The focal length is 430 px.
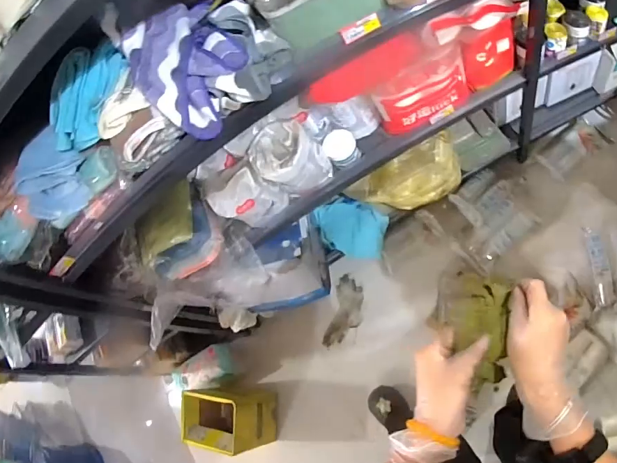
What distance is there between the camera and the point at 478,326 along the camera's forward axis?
1.285ft

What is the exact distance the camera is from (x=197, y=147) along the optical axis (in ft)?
2.597

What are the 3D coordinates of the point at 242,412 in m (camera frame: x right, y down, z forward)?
(-0.242, 0.571, 1.300)

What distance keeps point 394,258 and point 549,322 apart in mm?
1079

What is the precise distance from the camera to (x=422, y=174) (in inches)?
47.99

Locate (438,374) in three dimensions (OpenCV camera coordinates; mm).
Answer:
(122, 138, 382)

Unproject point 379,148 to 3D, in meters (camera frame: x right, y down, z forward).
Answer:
(0.171, -0.207, 1.048)

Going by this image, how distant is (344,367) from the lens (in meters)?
1.454

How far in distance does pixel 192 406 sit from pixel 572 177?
58.70 inches

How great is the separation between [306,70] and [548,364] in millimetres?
614

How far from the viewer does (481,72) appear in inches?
36.19

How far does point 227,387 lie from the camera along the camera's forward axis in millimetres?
1524

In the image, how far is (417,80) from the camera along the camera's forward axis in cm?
86.1

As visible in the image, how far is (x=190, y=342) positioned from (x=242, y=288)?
584 mm

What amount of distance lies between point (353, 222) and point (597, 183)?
82.3 centimetres

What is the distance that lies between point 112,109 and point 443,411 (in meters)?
0.685

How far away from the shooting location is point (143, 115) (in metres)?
0.695

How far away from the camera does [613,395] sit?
3.419 feet
